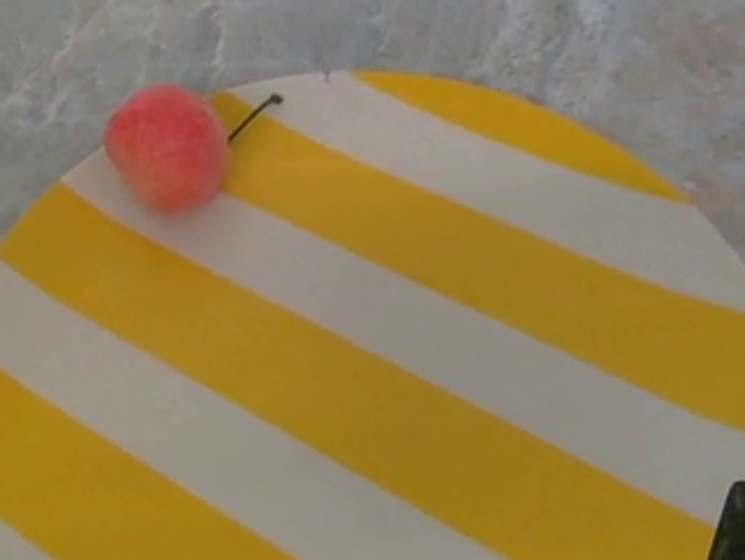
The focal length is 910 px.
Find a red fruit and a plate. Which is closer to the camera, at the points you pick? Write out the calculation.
Red fruit: at (163, 140), depth: about 28.5 cm
Plate: at (343, 459), depth: about 25.6 cm
Depths: 25.6 < 28.5
Answer: plate
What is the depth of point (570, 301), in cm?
27.8
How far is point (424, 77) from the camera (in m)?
0.329
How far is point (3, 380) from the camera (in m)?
0.278
